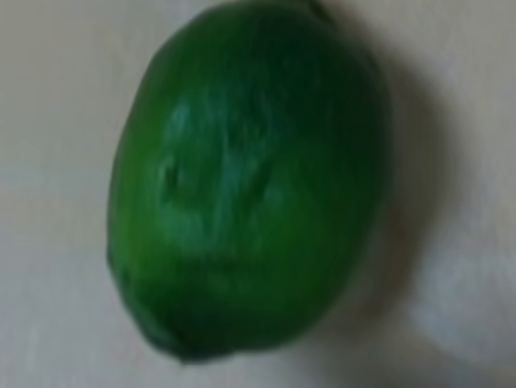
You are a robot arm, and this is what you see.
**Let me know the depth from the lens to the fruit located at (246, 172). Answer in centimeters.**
15.9 centimeters

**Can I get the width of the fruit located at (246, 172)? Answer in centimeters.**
5.8 centimeters

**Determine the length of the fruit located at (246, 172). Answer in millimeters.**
91 millimeters

